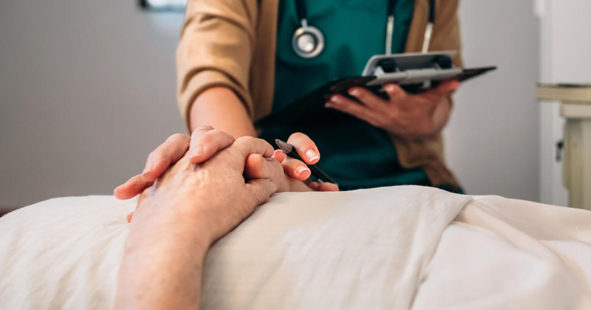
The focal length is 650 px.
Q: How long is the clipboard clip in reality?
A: 114 millimetres
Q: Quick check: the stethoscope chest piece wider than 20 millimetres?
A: yes
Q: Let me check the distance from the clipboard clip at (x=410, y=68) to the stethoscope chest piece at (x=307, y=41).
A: 195 millimetres
